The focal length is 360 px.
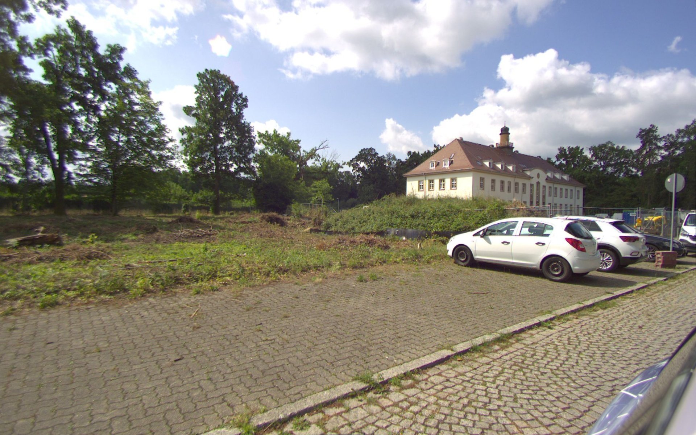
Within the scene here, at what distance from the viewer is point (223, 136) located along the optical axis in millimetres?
52515

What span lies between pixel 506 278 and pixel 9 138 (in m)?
44.1

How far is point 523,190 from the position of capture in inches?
2945

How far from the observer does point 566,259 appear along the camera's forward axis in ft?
27.8

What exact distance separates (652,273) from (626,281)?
8.21 ft

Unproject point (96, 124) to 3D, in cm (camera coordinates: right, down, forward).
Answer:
(-2919, -1014, 4248)

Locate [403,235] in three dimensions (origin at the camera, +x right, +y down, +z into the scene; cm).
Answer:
(356, 126, 2142)

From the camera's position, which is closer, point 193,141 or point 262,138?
point 193,141

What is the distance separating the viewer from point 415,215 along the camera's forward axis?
23703 millimetres

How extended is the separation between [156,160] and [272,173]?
17.4 meters

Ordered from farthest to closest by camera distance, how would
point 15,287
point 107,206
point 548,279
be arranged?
point 107,206, point 548,279, point 15,287

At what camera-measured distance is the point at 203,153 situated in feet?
167

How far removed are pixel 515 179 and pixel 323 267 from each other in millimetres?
73694

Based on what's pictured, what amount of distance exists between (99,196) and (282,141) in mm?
38807

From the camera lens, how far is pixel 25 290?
5.59 metres

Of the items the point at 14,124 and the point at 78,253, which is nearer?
the point at 78,253

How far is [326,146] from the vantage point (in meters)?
76.5

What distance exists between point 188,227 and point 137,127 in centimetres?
1851

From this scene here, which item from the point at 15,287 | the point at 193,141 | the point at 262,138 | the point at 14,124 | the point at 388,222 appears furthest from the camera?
the point at 262,138

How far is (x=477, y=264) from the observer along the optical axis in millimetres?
10752

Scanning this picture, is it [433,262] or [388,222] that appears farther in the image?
[388,222]

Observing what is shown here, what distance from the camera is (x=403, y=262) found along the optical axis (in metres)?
10.4

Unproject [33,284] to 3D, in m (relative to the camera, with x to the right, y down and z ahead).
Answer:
(-5.07, 1.12, 5.89)
